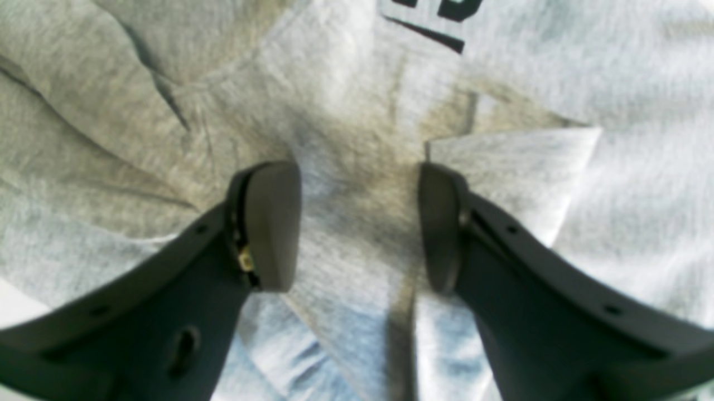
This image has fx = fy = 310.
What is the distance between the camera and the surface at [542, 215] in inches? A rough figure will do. approx. 4 inches
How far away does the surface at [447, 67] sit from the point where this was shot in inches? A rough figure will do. approx. 4 inches
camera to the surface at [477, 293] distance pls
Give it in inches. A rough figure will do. approx. 3 inches
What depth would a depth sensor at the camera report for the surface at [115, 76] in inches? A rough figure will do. approx. 4 inches
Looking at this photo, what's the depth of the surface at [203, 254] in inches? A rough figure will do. approx. 3 inches
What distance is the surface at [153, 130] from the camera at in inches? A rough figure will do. approx. 4 inches
